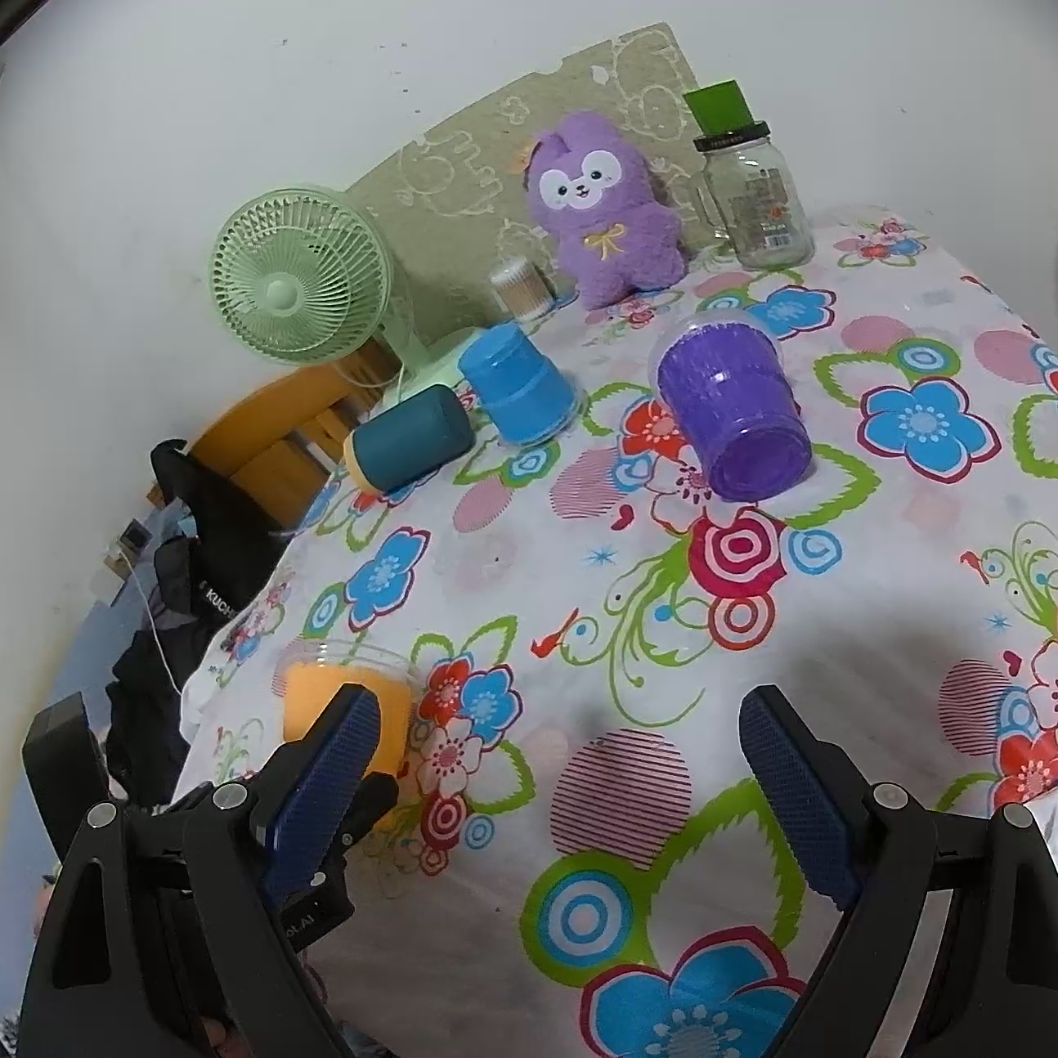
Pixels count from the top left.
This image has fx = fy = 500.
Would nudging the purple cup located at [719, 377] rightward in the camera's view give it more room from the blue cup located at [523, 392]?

Yes.

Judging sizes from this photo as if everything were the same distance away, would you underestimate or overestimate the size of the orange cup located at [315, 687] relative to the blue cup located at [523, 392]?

Overestimate.

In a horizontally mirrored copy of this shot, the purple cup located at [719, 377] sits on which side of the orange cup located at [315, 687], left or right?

Left.

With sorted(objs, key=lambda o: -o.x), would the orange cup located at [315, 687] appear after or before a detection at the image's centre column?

After.

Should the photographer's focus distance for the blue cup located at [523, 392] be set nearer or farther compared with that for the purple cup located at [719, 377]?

Farther.

